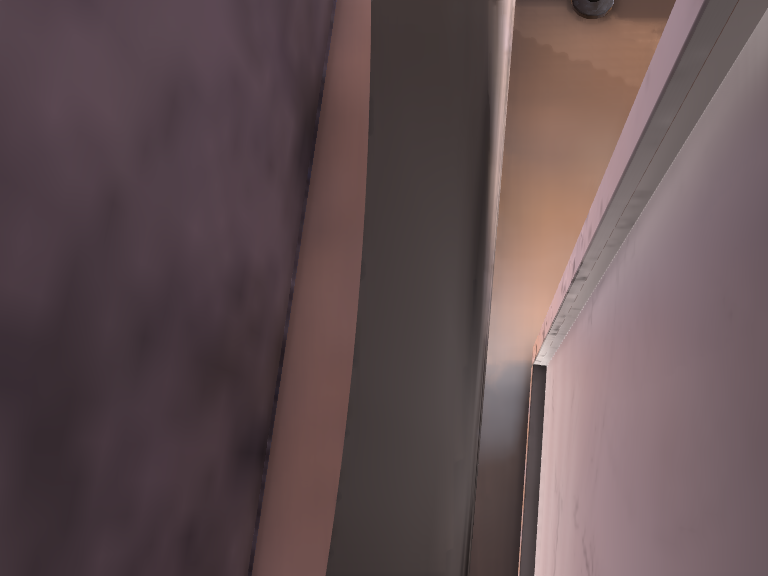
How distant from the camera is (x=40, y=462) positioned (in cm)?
33.0

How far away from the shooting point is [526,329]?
669 millimetres

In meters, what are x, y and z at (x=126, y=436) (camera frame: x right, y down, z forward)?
(-0.149, 0.086, 0.407)

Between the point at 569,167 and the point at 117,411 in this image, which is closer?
the point at 117,411

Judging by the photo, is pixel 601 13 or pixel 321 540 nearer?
pixel 321 540

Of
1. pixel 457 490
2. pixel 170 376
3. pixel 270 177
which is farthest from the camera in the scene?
pixel 270 177

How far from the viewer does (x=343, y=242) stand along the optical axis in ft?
2.349

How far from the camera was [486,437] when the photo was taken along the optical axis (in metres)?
0.650

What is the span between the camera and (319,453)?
2.187 ft

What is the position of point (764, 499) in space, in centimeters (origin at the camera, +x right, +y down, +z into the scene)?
(6.5, 3.6, 12.1)

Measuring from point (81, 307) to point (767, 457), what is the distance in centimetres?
31.8

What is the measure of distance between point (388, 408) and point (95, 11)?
0.375 metres

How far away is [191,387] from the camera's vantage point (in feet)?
1.612

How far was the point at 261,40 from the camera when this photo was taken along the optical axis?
22.59 inches

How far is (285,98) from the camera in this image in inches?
25.44

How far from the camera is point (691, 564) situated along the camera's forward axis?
15.9cm

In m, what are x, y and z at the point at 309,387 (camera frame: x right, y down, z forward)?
(-0.072, 0.096, 0.684)

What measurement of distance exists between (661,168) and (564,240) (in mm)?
482

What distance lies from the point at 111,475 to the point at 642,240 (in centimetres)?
31.0

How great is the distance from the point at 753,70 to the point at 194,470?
1.496ft

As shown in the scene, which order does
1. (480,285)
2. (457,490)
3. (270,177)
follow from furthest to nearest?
(270,177), (480,285), (457,490)

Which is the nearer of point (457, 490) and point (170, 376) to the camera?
point (457, 490)

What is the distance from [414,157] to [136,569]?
46.6 cm
